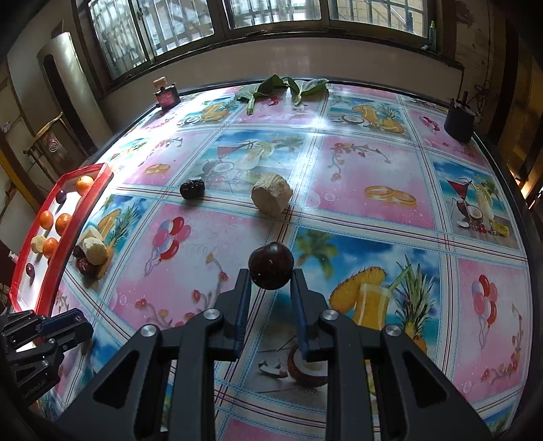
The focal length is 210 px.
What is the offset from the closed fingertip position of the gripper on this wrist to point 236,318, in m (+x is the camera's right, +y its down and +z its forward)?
(-0.014, 0.002, -0.052)

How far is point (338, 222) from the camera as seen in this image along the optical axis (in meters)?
0.164

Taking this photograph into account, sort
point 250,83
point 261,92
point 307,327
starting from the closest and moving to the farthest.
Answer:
1. point 307,327
2. point 261,92
3. point 250,83

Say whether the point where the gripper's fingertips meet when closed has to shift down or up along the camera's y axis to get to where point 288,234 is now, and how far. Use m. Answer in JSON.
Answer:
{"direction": "up", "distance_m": 0.028}

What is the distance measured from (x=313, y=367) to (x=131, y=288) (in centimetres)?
16.1

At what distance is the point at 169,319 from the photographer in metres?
0.133

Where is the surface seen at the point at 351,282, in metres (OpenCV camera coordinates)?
(0.057, 0.041, 0.134)

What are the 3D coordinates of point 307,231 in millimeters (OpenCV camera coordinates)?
(30, 7, 163)

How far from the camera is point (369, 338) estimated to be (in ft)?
0.218

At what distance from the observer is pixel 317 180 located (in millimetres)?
195

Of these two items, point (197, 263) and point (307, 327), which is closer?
point (307, 327)

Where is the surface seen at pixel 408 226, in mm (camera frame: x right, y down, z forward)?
(119, 2, 150)

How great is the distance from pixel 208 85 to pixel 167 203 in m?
0.472

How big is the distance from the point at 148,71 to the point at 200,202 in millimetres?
1578

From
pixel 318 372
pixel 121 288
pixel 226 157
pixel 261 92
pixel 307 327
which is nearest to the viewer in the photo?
pixel 307 327

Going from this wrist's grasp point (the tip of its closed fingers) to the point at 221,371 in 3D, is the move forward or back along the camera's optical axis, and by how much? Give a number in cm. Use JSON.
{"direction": "back", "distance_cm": 2.1}

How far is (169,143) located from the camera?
0.997 ft

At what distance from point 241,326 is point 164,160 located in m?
0.275

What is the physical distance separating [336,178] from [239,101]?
283 mm

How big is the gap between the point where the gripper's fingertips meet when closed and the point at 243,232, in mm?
55

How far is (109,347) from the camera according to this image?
0.119 metres

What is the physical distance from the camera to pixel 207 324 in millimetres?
71

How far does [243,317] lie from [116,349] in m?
0.142

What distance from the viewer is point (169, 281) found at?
15.3 centimetres

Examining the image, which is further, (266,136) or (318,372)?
(266,136)

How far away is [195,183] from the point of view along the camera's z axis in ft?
0.637

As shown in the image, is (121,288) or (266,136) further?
(266,136)
